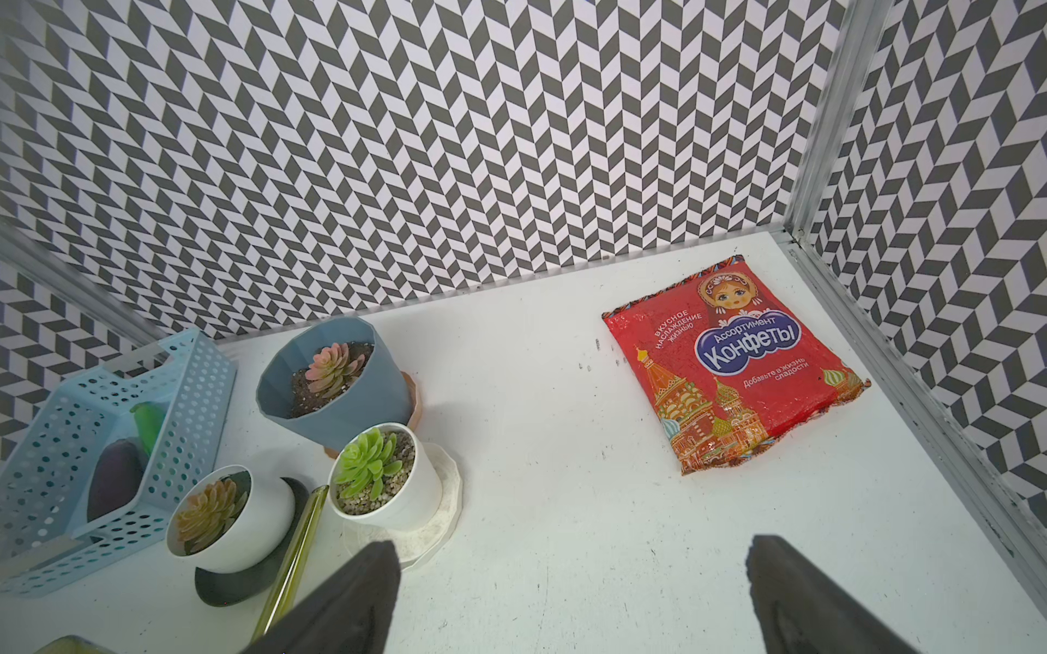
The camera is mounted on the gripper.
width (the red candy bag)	195 mm
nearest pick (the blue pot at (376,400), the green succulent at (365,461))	the green succulent
